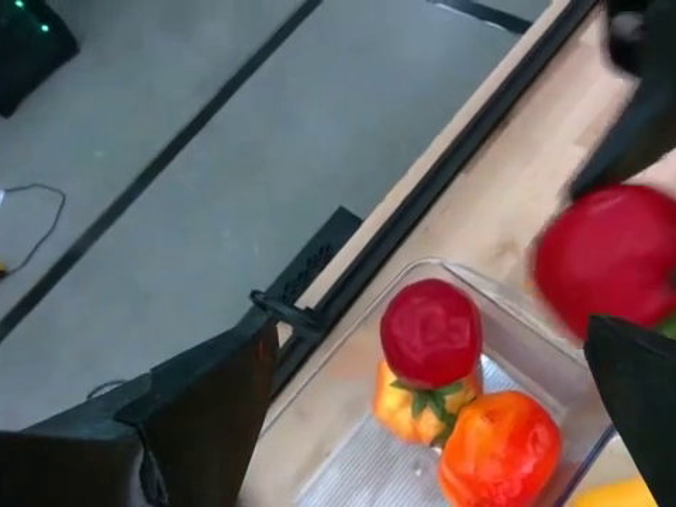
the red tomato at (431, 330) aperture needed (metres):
0.061
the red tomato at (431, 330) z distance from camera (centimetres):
27.3
